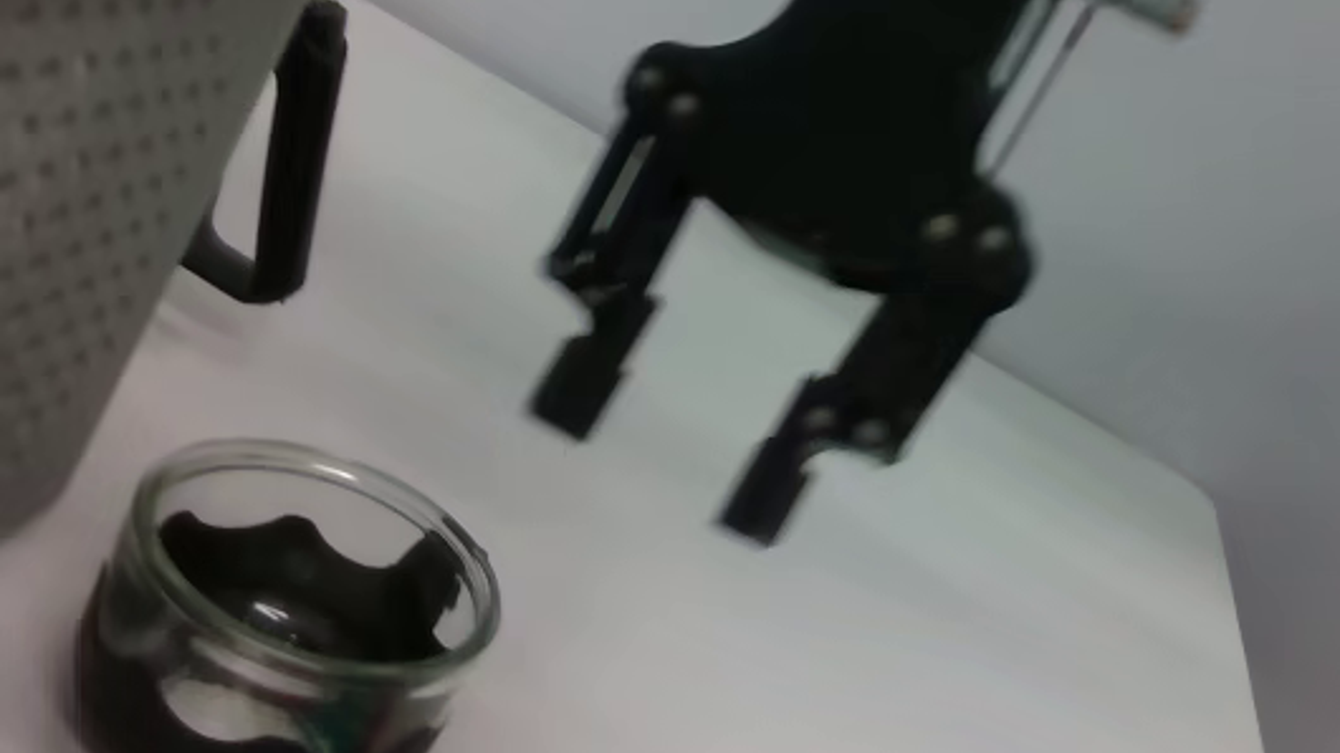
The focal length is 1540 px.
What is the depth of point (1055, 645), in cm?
57.0
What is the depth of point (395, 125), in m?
0.73
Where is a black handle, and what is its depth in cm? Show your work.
Pixel: (266, 279)
Edges: (230, 296), (346, 60)
Size in the image = √((346 - 230)² + (296 - 60)²) = 263 px
Actual size ≈ 8.0 cm
Depth = focal length × actual size / size in the image = 1540 × 8.0 / 263 = 46.8 cm
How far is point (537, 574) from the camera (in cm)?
43.0
